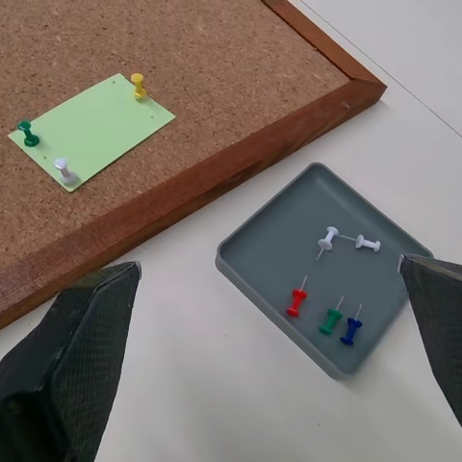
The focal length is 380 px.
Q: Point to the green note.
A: (x=93, y=128)
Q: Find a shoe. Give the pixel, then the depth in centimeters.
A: I can't see the shoe here.
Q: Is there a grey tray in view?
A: yes
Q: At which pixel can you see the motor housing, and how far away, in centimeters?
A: I can't find the motor housing in this picture.
